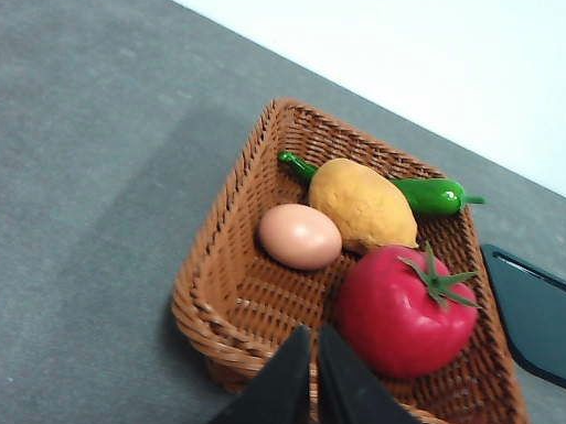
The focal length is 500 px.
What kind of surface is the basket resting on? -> A flat, dark grey surface
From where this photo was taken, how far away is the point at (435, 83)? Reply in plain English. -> In this image, the depth of the point at (435, 83) is roughly 0.720 m.
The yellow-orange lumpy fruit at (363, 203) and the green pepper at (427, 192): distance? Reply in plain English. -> The direct distance between the yellow-orange lumpy fruit at (363, 203) and the green pepper at (427, 192) works out to 0.085 m.
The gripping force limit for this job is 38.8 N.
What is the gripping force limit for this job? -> 38.8 N
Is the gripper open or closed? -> The gripper looks slightly open, with a narrow gap between its dark fingers.
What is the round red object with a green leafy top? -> It is a tomato, possibly a toy one.
